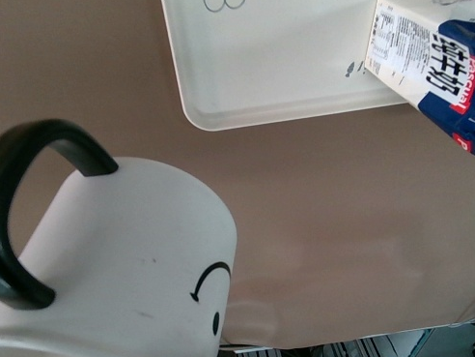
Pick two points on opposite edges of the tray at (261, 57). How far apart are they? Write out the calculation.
Physical size ≈ 20.9 cm
Edges: (174, 64), (367, 36)
Apparent size = √((367 - 174)² + (64 - 36)²) = 195 px
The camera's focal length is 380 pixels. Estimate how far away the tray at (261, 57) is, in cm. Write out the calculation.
Depth = focal length × physical size / apparent size = 380 × 20.9 / 195 = 40.7 cm
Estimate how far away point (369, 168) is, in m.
0.52
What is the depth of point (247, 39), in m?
0.38
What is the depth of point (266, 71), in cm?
40.7
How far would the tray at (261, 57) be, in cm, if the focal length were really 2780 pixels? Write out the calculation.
Depth = focal length × physical size / apparent size = 2780 × 20.9 / 195 = 298.0 cm
